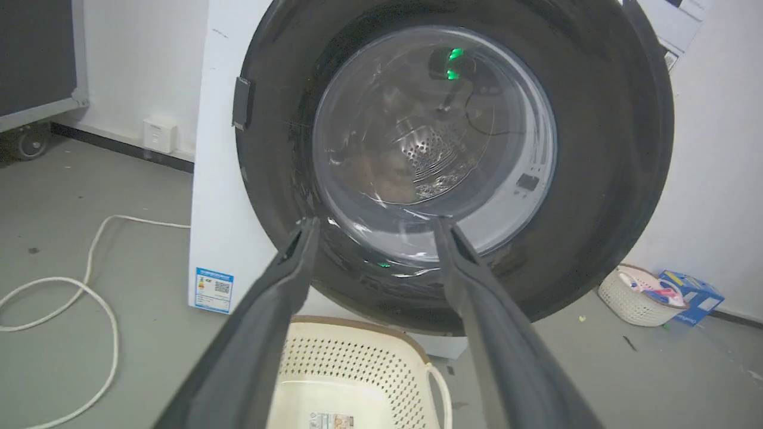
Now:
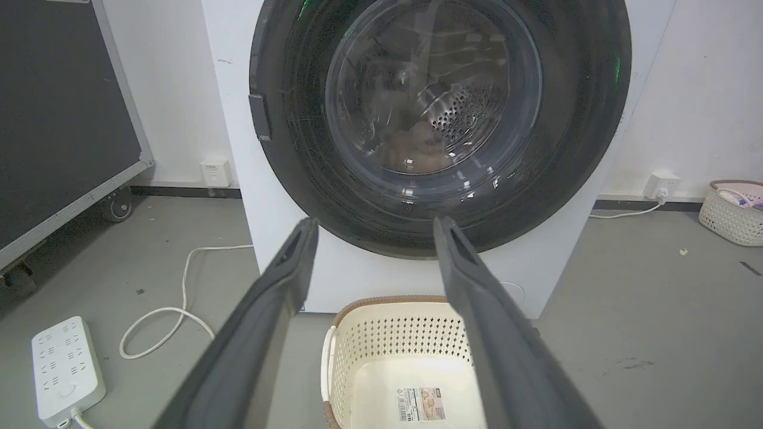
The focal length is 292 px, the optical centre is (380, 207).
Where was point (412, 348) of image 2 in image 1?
[335, 371]
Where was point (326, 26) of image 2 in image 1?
[340, 38]
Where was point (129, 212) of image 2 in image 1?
[40, 152]
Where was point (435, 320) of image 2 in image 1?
[365, 348]
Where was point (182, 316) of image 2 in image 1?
[81, 291]
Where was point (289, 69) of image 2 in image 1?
[289, 67]
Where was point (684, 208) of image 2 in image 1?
hidden
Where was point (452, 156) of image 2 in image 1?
[419, 193]
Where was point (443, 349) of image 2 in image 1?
[365, 377]
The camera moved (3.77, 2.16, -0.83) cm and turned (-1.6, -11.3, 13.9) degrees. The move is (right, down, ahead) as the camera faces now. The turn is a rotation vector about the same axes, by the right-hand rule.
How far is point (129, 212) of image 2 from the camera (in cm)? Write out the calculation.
Match in image 1: (40, 152)
Lens distortion: too large to triangulate
Depth by eye ≈ 104.0 cm
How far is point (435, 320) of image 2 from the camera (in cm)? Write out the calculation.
Match in image 1: (365, 348)
Lens distortion: small
Without the rotation = (365, 348) rotated by (1.6, 11.3, -13.9) degrees = (456, 333)
Parallax in x = 456 - 435 = 21 px
Pixels from centre = 456 - 380 = 76 px
Depth = (focal length · move right - pixels from centre · move ahead) / parallax = (292 · 3.77 - 76 · (-0.83)) / 21 = (1100.84 - (-63.08)) / 21 = 1163.92 / 21 = 55.4 cm
